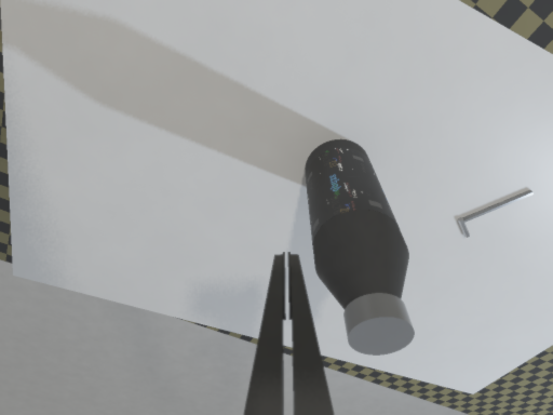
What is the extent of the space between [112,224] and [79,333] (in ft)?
5.12

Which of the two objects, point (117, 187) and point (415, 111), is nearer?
point (415, 111)

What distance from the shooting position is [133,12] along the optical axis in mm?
215

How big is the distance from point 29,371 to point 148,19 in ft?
7.18

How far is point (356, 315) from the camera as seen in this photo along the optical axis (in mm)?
153

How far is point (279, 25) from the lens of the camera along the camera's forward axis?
0.22 meters

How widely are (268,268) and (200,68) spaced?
0.20 m

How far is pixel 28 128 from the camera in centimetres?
26.2

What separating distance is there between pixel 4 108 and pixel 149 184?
11.4 centimetres

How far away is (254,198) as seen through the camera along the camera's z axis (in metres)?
0.30

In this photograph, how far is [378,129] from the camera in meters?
0.26

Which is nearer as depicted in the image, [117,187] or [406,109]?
[406,109]

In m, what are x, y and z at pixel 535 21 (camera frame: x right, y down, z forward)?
(0.163, -0.118, 0.215)

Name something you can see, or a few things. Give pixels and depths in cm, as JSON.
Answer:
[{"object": "hex key", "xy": [490, 209], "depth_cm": 29.7}, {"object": "bottle", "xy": [358, 246], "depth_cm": 17.3}]

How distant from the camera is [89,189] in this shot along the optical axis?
0.29m

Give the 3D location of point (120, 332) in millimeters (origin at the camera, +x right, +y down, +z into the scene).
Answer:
(-713, 570, 1555)

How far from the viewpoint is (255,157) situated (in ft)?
0.90

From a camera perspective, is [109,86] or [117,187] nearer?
[109,86]
